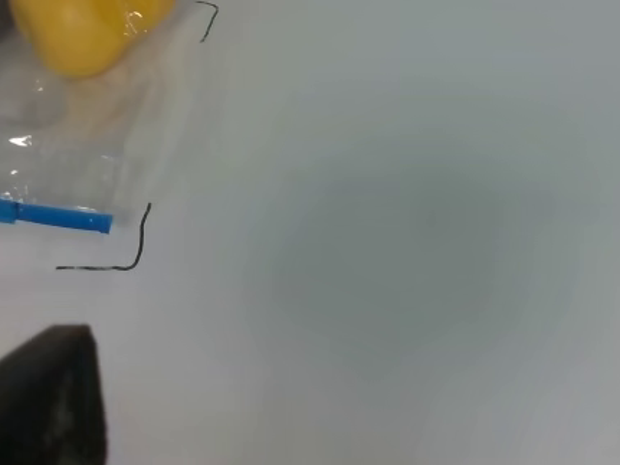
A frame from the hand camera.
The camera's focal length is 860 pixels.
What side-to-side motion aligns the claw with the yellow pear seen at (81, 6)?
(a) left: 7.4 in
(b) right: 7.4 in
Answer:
a
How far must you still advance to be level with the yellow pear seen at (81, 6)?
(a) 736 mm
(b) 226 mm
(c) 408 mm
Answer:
c
